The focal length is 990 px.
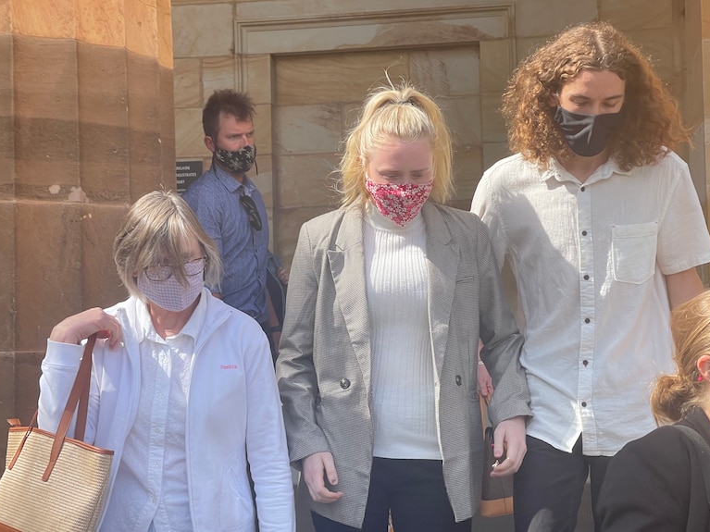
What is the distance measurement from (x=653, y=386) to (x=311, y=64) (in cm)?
556

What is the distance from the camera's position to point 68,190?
371 cm

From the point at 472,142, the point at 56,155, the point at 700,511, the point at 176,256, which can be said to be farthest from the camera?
the point at 472,142

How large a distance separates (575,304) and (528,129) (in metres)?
0.56

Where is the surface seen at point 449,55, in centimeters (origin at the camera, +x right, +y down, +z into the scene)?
(72, -160, 752)

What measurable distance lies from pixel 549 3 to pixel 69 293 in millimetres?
4755

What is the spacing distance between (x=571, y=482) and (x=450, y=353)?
0.50 meters

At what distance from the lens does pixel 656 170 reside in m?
2.94

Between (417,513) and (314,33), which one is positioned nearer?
(417,513)

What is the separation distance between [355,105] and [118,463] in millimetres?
5427

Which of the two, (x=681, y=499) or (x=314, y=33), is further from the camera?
(x=314, y=33)

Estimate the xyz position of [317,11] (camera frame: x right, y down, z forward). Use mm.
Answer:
(-282, -1935, 7494)

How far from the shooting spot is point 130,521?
8.27 feet

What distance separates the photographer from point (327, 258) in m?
2.93

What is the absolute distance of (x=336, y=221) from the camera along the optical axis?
2990 mm

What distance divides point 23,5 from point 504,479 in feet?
8.06

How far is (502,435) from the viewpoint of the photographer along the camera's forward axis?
9.25ft

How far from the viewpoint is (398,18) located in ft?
24.3

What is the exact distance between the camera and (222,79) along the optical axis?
7.54 m

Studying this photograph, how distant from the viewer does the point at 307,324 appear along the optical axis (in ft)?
9.58

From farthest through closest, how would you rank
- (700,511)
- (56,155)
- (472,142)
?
(472,142) → (56,155) → (700,511)

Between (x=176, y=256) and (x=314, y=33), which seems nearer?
(x=176, y=256)

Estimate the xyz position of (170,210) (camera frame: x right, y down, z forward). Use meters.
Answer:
(-0.48, -0.15, 2.59)
